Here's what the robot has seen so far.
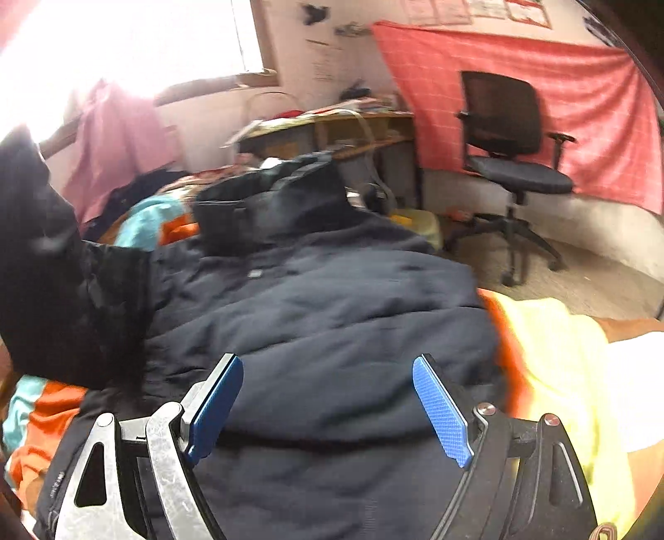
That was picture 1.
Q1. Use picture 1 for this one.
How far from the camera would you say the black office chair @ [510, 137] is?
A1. 875 millimetres

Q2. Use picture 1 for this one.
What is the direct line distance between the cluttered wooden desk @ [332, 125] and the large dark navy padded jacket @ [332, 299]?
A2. 678 millimetres

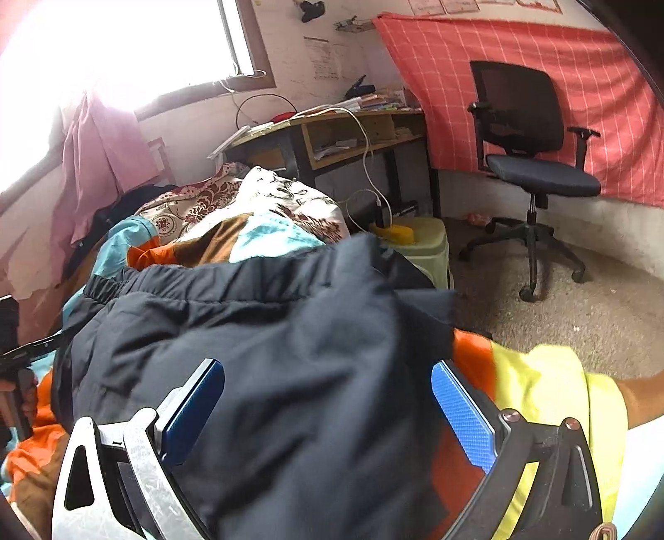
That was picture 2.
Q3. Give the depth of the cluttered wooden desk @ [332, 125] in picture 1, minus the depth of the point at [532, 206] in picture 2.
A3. -129 millimetres

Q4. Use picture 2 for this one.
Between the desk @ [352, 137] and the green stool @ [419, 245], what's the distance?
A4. 448 millimetres

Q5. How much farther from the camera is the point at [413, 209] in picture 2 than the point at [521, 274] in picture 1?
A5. 549 millimetres

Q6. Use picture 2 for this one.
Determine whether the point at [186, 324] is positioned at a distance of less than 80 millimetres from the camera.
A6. no

